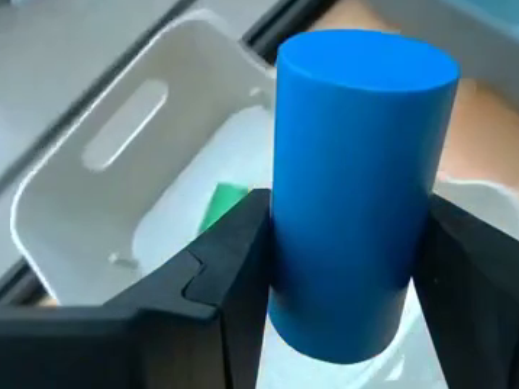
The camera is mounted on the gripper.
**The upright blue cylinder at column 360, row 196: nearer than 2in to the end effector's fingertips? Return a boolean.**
True

